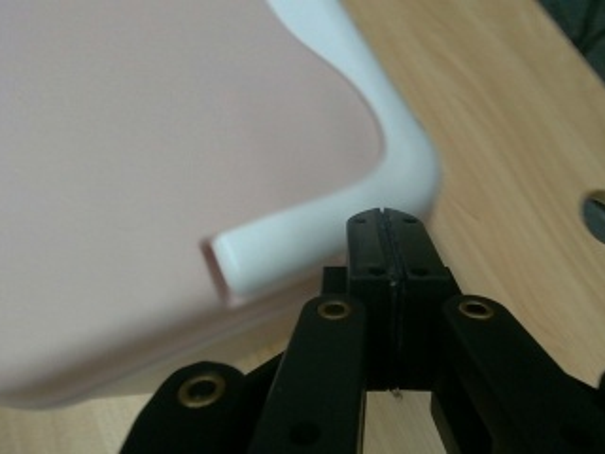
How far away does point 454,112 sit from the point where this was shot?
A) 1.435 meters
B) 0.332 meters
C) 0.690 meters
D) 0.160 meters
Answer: B
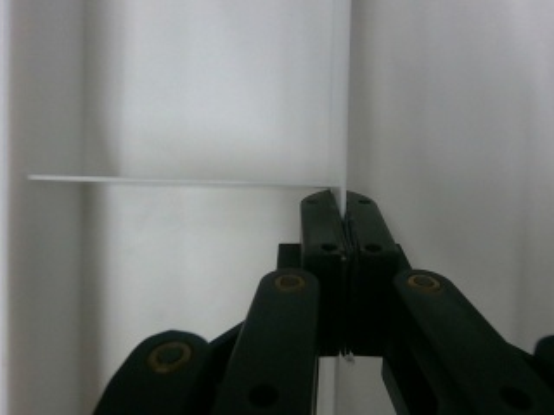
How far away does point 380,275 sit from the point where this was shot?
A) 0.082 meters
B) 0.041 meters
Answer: A
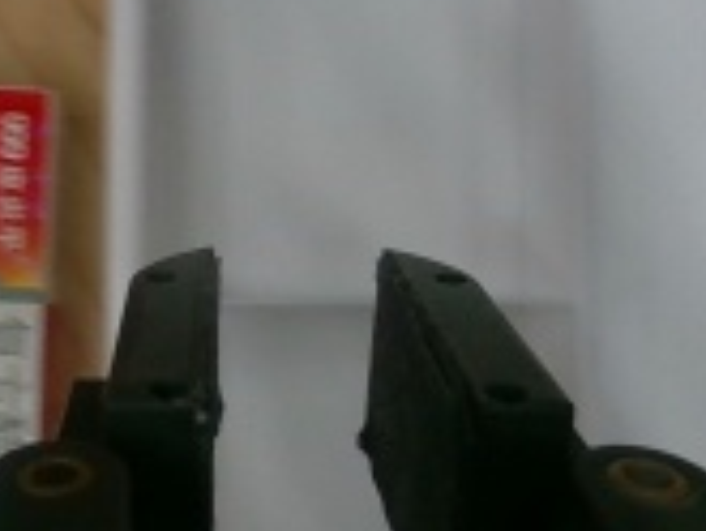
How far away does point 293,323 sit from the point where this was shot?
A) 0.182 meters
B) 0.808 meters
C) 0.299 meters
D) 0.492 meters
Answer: A
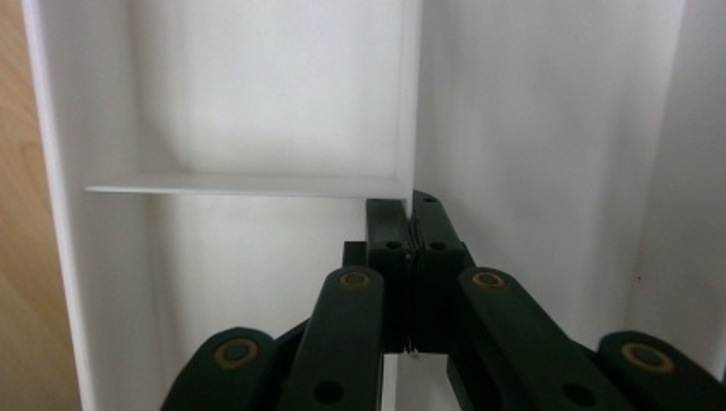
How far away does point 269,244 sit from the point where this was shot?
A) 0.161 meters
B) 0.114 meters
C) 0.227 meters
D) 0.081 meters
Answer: A
